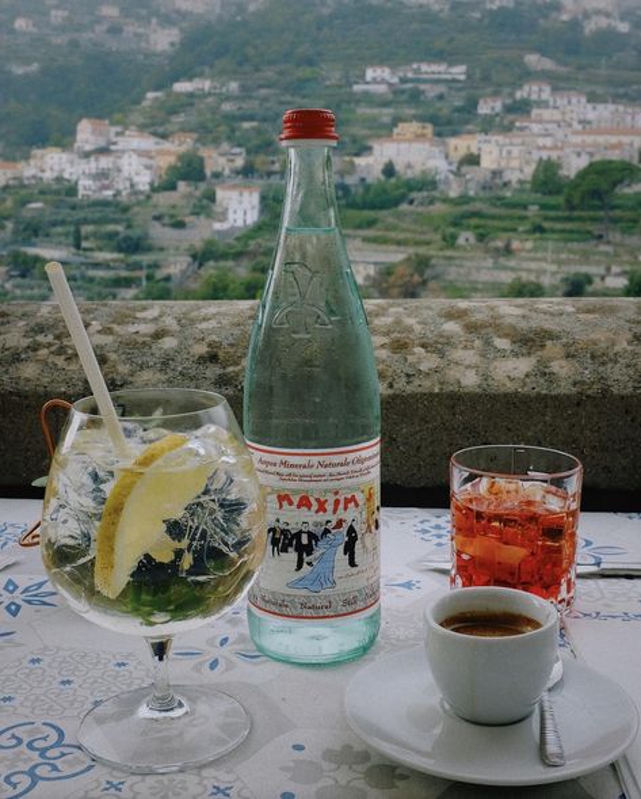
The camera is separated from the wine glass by sixty-nine centimetres.
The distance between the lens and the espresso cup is sixty-nine centimetres.
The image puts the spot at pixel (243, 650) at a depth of eighty-three centimetres.
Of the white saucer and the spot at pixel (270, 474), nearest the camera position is the white saucer.
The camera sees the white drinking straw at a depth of seventy-two centimetres.
